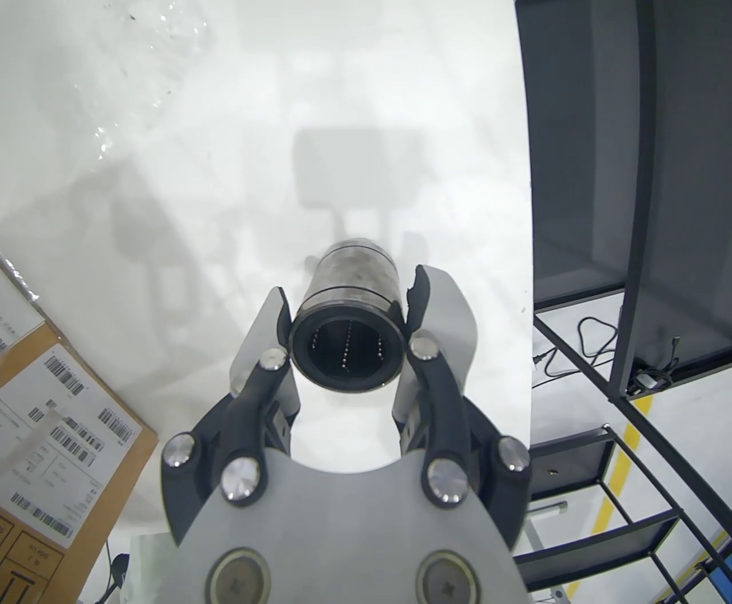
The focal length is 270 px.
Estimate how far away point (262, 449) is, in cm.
6.6
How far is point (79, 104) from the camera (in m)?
0.127
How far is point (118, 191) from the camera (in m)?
0.148
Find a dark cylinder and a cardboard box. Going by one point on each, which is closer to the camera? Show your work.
Dark cylinder: pixel (346, 336), depth ≈ 11.8 cm
Cardboard box: pixel (75, 452), depth ≈ 17.1 cm
Comparison: 11.8 < 17.1
Closer: dark cylinder
